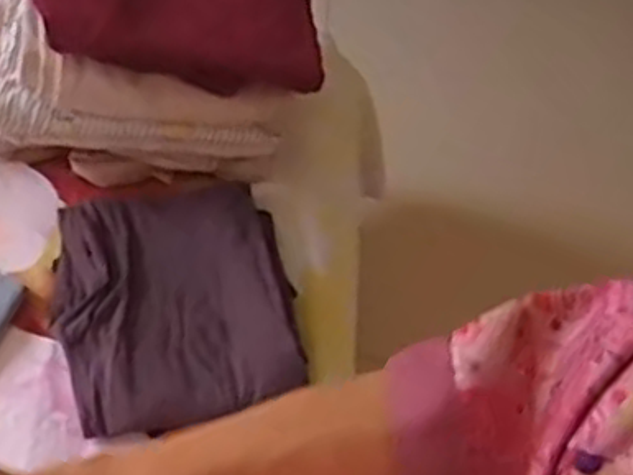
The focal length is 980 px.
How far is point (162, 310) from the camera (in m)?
0.852
